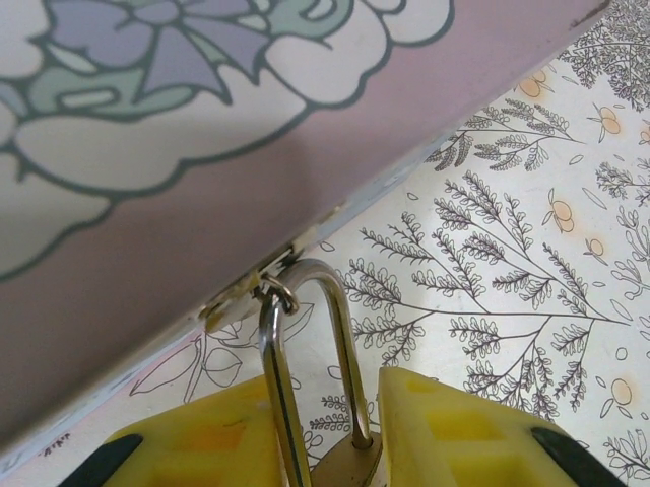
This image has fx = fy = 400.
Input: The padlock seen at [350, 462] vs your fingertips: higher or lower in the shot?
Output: In the shot, the padlock seen at [350, 462] appears lower than the fingertips.
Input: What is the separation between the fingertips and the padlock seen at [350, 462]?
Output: The padlock seen at [350, 462] is 2.6 centimeters away.
